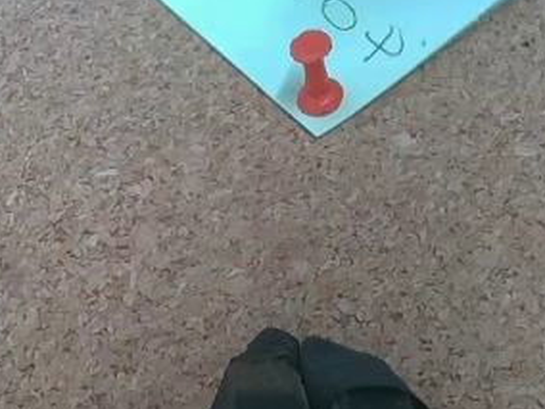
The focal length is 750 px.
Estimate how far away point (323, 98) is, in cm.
12.6
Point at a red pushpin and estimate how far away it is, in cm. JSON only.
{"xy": [313, 70], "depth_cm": 12.0}
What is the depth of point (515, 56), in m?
0.131
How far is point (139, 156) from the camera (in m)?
0.126
